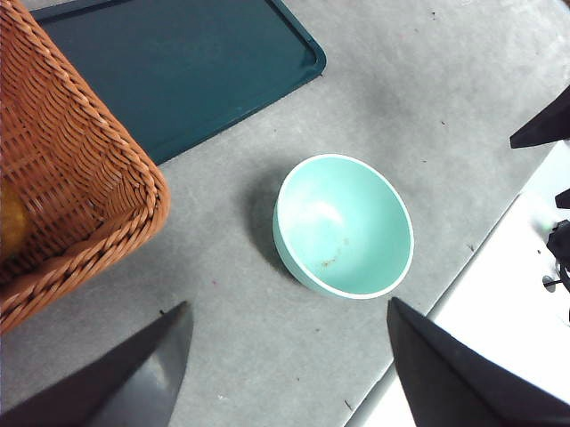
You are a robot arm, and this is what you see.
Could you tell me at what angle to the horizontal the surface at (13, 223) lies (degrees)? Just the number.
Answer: 74
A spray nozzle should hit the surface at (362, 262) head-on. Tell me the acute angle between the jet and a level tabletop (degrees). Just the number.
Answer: 32
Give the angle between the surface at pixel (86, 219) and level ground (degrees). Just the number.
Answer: 5
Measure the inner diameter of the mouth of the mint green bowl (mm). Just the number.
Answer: 112
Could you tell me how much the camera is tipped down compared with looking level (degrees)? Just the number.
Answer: 58
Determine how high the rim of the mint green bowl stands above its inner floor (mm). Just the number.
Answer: 53
